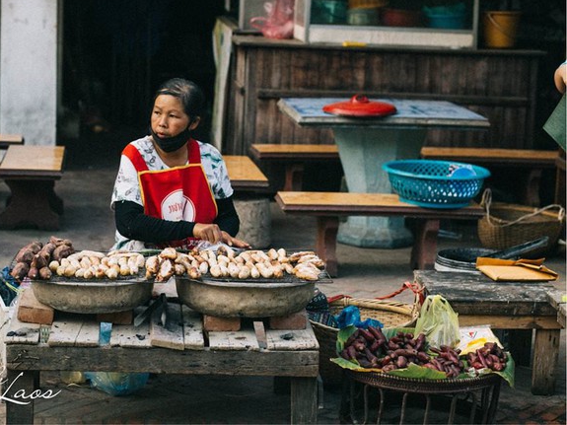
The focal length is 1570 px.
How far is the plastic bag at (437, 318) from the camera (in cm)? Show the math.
Endpoints: (437, 294), (437, 347)
Actual size ≈ 26.4 cm
Size in the image = 347 - 294 = 53 px
Distance from the camera = focal length × actual size / size in the image = 1570 × 26.4 / 53 = 782.0 cm
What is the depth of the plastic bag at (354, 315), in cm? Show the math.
Endpoints: (334, 322), (381, 322)
Actual size ≈ 24.2 cm
Size in the image = 381 - 334 = 47 px
Distance from the camera = focal length × actual size / size in the image = 1570 × 24.2 / 47 = 808.4 cm
